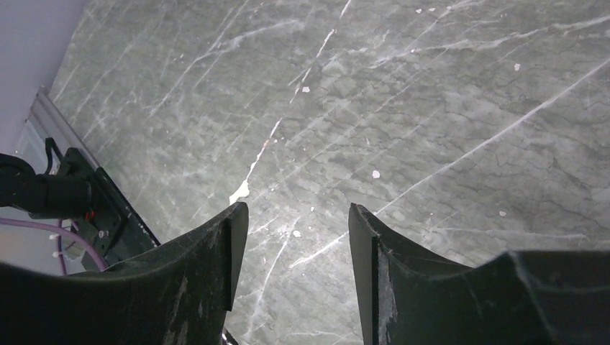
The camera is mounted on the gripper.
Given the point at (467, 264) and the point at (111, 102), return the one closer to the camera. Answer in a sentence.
Of the point at (467, 264) and the point at (111, 102), nearest the camera position is the point at (467, 264).
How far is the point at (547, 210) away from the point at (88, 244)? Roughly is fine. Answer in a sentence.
Going straight from the point at (547, 210) to the point at (88, 244) covers 543mm.
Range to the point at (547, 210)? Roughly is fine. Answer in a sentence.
The point at (547, 210) is at a depth of 210mm.
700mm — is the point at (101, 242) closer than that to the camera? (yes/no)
Yes
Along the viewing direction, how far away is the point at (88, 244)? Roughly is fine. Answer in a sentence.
The depth of the point at (88, 244) is 447mm.
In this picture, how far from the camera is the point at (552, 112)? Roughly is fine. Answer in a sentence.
In camera coordinates, the point at (552, 112) has a depth of 215mm.
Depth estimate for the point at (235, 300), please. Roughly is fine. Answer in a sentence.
The estimated depth of the point at (235, 300) from the camera is 327mm.
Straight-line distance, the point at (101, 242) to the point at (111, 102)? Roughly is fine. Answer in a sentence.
The point at (111, 102) lies at a distance from the point at (101, 242) of about 213mm.
